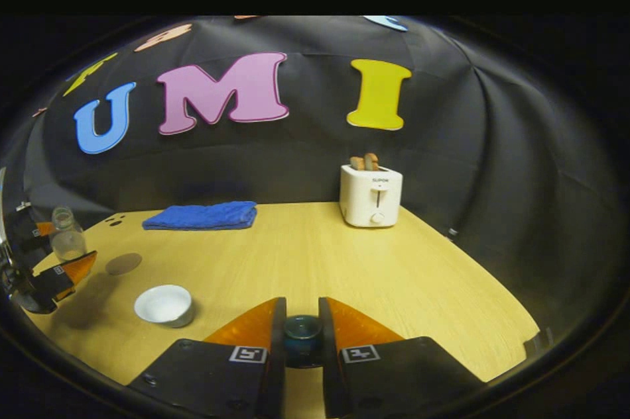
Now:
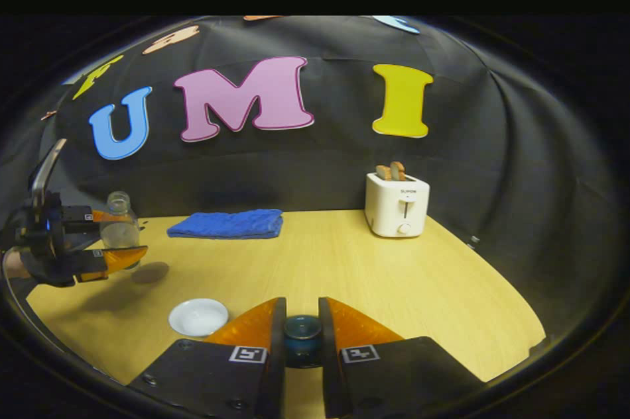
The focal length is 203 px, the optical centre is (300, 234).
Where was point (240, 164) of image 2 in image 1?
[215, 156]
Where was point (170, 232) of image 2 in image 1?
[145, 224]
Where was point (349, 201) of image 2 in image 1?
[323, 193]
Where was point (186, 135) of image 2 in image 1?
[163, 128]
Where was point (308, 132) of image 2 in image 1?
[283, 124]
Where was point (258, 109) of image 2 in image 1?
[235, 103]
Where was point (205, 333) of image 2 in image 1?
[170, 321]
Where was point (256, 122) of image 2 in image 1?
[232, 115]
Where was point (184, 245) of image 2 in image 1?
[158, 236]
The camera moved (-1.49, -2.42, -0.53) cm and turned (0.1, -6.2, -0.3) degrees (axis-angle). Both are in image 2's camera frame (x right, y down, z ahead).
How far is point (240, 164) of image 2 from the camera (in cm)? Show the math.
Same point in image 1: (215, 156)
Lens distortion: too large to triangulate
Estimated depth ≈ 49.2 cm
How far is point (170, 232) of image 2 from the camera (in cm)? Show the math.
Same point in image 1: (145, 224)
Lens distortion: too large to triangulate
Estimated depth ≈ 50.5 cm
